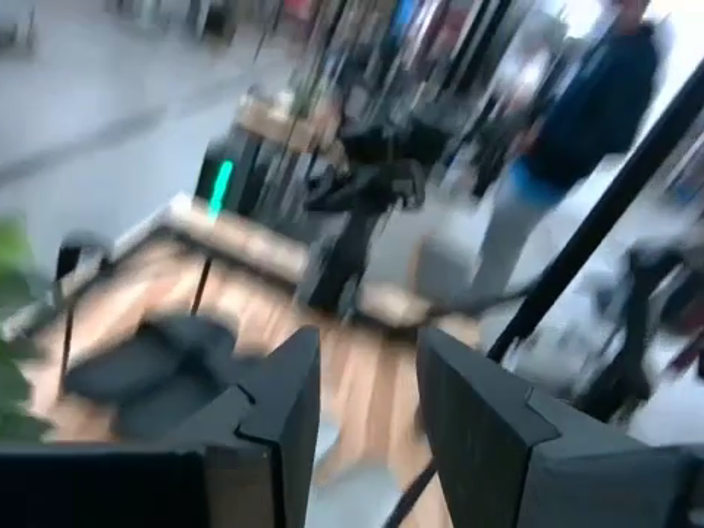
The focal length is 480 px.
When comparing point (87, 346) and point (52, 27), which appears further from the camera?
point (52, 27)

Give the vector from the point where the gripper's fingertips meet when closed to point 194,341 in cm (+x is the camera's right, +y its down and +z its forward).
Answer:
(-21.0, 7.9, 49.5)

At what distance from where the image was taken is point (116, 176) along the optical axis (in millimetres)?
2742

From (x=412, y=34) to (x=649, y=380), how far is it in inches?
112.34

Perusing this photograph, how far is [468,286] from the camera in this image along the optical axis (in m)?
2.862

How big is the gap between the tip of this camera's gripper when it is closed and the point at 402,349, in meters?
0.847

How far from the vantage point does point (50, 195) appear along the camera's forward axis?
2384mm

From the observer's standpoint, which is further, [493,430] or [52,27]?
[52,27]

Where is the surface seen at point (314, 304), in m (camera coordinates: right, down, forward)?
(-0.076, 0.080, 0.945)

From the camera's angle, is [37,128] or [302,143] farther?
[37,128]

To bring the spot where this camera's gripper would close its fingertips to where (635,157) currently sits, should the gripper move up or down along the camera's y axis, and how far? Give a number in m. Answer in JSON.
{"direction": "up", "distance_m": 0.181}

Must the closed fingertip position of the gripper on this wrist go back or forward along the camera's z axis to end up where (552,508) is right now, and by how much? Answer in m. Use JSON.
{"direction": "back", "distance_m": 0.054}

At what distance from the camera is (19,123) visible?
2.779 meters

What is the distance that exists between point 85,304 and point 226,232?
348 millimetres

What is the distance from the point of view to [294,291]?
956 millimetres

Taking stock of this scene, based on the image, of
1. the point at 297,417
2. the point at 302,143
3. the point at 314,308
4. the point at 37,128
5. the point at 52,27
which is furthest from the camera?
the point at 52,27

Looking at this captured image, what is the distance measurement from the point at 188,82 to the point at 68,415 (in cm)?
435.7

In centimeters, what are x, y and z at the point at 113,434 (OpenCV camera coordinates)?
(-29.5, 21.1, 57.2)

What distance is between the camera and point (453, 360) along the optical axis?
0.281ft

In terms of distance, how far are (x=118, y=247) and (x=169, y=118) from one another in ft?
10.595

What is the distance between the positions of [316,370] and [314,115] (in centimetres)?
201.7

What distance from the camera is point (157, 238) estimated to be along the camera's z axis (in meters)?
0.924

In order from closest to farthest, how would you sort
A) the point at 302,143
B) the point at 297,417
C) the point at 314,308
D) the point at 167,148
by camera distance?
1. the point at 297,417
2. the point at 314,308
3. the point at 302,143
4. the point at 167,148

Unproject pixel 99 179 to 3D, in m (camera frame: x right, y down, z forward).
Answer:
(-1.446, -0.482, 2.649)

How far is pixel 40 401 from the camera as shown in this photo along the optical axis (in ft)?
1.868

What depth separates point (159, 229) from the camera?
0.929 meters

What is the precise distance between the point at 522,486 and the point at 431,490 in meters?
0.704
